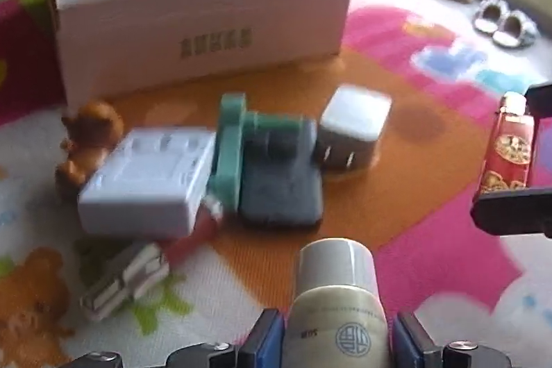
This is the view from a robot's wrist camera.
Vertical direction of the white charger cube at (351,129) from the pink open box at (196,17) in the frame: down
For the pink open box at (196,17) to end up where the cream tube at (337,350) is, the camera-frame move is 8.4 cm right, 14.7 cm down and 17.1 cm back.
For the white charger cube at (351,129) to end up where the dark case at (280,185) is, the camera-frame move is 3.5 cm left, 3.0 cm down and 1.9 cm back.
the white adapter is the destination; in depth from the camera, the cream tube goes farther
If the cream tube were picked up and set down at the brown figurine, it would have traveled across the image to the left.
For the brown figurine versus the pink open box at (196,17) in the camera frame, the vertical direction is down.
